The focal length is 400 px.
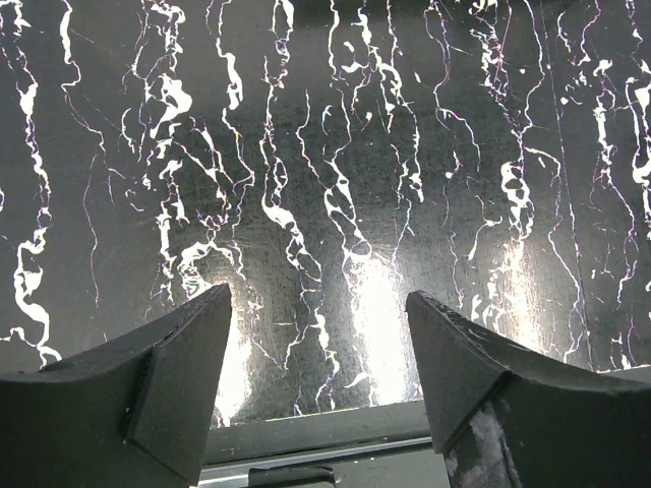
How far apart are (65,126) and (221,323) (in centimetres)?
31.3

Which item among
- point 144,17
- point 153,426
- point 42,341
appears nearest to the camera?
point 153,426

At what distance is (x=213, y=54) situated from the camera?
354 millimetres

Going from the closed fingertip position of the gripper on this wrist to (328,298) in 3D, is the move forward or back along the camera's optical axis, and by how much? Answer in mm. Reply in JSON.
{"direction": "forward", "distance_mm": 198}

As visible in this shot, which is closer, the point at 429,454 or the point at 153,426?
the point at 153,426

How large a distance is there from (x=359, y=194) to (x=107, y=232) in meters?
0.221

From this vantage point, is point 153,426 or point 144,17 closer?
point 153,426

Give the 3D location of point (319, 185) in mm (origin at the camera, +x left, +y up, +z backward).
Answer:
(6, 55, -353)

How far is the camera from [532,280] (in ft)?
1.182

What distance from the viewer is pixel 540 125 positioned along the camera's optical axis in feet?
1.214

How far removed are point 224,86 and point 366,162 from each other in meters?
0.144

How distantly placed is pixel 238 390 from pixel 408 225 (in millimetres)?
207

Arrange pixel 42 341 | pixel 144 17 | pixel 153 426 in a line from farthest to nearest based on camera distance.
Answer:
pixel 144 17 → pixel 42 341 → pixel 153 426

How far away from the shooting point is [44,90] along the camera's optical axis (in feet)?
1.122

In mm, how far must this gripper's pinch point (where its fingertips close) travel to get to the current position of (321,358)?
209

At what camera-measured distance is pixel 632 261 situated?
36.7 centimetres

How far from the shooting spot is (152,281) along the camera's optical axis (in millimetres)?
338

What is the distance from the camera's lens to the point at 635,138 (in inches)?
14.78

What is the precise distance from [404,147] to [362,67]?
0.084 metres

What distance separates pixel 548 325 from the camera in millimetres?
359

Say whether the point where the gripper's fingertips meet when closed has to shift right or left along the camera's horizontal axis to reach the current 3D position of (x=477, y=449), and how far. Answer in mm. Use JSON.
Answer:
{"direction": "right", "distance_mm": 35}

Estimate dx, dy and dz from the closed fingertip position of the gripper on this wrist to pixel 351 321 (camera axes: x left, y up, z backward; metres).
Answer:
(-0.023, -0.045, -0.198)

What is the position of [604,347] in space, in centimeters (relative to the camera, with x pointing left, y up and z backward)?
(-25.6, -9.2, -36.1)

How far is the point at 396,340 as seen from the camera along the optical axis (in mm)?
349

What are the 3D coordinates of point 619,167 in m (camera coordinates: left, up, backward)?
(-0.278, 0.077, -0.373)

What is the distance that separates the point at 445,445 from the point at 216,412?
274mm
